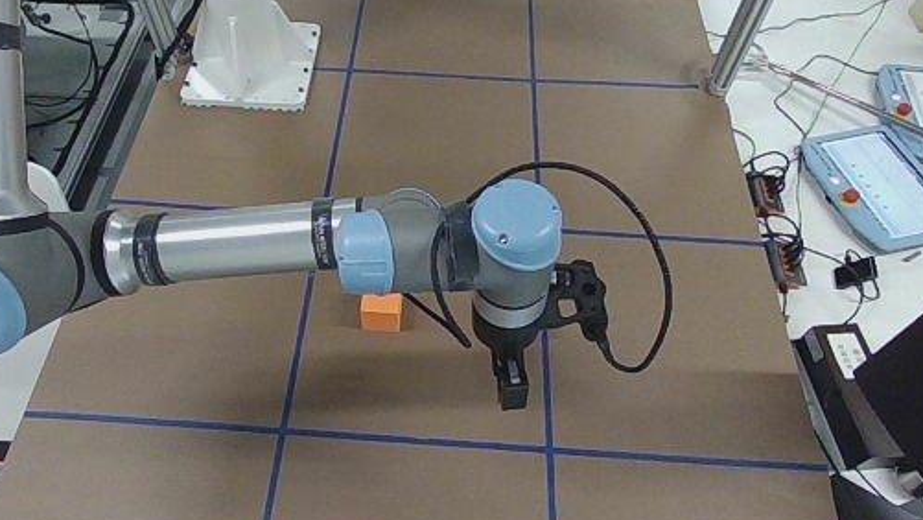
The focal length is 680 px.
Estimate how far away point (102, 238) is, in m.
0.706
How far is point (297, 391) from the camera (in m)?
1.059
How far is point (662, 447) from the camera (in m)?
1.009
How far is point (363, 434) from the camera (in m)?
1.018
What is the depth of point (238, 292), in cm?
115.8
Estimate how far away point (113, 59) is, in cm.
255.6
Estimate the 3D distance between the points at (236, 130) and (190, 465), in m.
0.672
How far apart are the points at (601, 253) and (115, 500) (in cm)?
86.6
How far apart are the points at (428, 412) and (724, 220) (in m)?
0.659
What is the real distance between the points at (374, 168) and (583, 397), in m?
0.571
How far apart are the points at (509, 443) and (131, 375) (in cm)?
59.7
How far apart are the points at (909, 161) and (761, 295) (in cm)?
58.8
